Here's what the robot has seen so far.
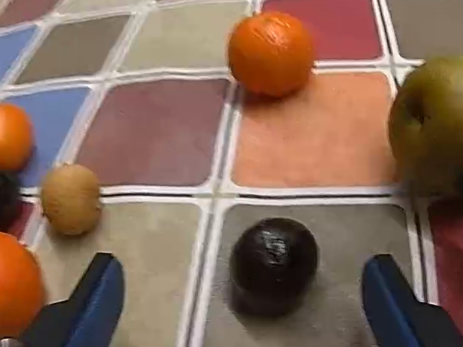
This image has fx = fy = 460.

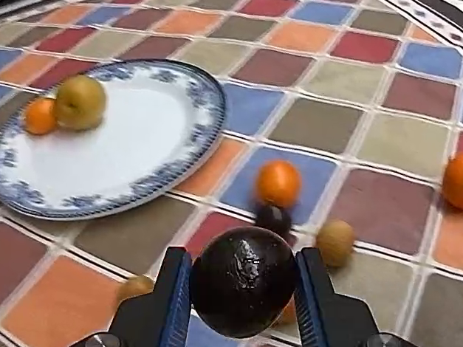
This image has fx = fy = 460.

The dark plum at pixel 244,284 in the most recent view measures 25 millimetres across.
